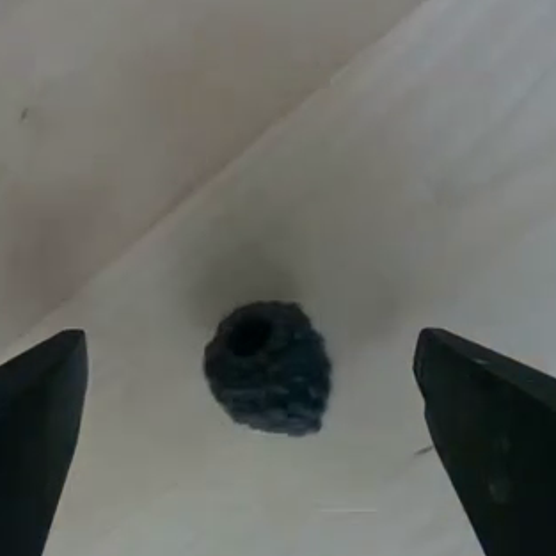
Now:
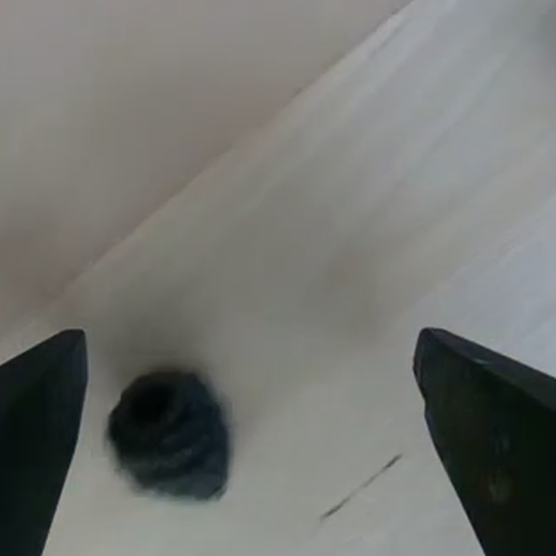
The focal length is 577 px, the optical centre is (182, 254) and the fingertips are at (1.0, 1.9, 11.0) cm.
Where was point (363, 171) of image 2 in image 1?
[453, 116]
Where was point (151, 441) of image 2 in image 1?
[251, 371]
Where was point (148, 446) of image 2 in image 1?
[247, 377]
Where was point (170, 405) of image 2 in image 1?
[270, 335]
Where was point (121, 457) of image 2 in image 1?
[217, 389]
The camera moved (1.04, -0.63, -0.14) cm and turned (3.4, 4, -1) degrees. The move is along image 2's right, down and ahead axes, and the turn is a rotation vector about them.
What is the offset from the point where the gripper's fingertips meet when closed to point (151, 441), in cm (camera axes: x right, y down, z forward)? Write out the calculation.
Match in image 1: (251, 371)
Lens distortion: small
Corrected for the turn = (251, 371) rotated by (-3.4, -4, 1) degrees = (209, 407)
Disparity in x = 209 - 151 = 58 px
Pixels from centre = 209 - 182 = 27 px
Depth = (focal length * move right - pixels from centre * move ahead) / disparity = (577 * 1.04 - 27 * (-0.14)) / 58 = (600.08 - (-3.78)) / 58 = 603.86 / 58 = 10.4 cm
Right of the camera = (x - centre x) * depth / focal length = (151 - 182) * 10.4 / 577 = -0.6 cm
Down from the camera = (y - centre y) * depth / focal length = (441 - 254) * 10.4 / 577 = 3.4 cm
From the fingertips = (right, down, depth) - fingertips = (-0.6, 3.4, 10.4) - (1.0, 1.9, 11.0) = (-1.6, 1.5, -0.6) cm
Between the fingers? maybe
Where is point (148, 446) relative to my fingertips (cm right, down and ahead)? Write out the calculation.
Match in image 1: (247, 377)
Lens distortion: small
Corrected for the turn = (247, 377) rotated by (-3.4, -4, 1) degrees = (205, 413)
Disparity in x = 205 - 148 = 57 px
Pixels from centre = 205 - 182 = 23 px
Depth = (focal length * move right - pixels from centre * move ahead) / disparity = (577 * 1.04 - 23 * (-0.14)) / 57 = (600.08 - (-3.22)) / 57 = 603.3 / 57 = 10.6 cm
Right of the camera = (x - centre x) * depth / focal length = (148 - 182) * 10.6 / 577 = -0.6 cm
Down from the camera = (y - centre y) * depth / focal length = (446 - 254) * 10.6 / 577 = 3.5 cm
From the fingertips = (right, down, depth) - fingertips = (-0.6, 3.5, 10.6) - (1.0, 1.9, 11.0) = (-1.6, 1.6, -0.4) cm
Between the fingers? maybe
